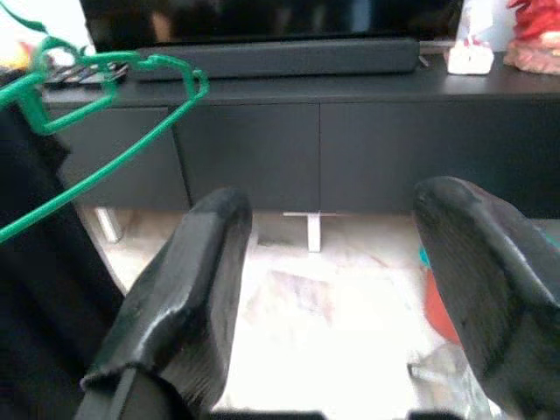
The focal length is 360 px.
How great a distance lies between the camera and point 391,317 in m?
0.825

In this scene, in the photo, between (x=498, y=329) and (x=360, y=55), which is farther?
(x=360, y=55)

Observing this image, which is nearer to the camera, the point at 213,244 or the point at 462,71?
the point at 213,244

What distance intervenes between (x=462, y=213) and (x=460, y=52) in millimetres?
847

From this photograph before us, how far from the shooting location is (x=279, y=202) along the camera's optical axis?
0.878 m

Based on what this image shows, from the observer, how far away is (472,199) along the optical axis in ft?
0.245

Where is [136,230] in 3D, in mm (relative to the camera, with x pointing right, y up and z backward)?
(-512, -90, -1208)

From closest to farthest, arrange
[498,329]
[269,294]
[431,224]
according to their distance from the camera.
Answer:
[498,329]
[431,224]
[269,294]

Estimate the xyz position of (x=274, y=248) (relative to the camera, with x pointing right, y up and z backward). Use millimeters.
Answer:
(-28, -129, -1043)

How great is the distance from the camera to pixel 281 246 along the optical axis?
1.044m

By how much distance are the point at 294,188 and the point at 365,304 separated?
335 mm

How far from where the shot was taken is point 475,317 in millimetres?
72

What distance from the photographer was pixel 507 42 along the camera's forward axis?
89.7 centimetres

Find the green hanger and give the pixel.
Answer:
[123, 158]

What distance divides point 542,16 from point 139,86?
92.9cm

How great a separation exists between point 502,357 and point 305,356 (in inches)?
30.21

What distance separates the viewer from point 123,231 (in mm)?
1186

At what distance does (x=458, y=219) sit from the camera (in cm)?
7.5
